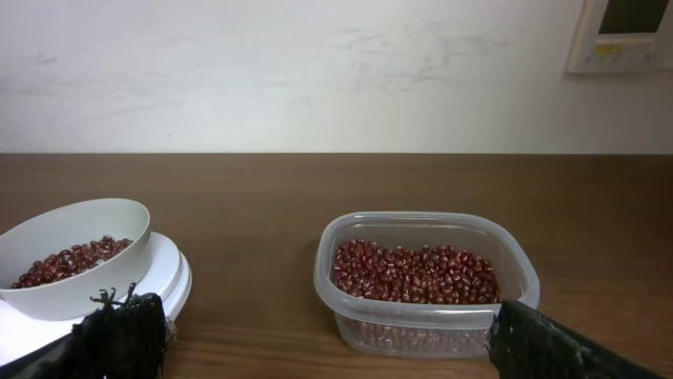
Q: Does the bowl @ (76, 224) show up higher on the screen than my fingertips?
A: Yes.
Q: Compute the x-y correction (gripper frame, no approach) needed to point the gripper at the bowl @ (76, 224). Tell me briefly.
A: It's 24.8 cm left and 9.4 cm down.
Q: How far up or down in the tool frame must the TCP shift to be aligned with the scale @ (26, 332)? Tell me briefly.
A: Move 13.4 cm down.
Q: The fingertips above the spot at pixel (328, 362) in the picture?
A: Yes.
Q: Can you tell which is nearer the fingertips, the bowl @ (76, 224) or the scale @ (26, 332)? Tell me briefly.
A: The nearer one: the scale.
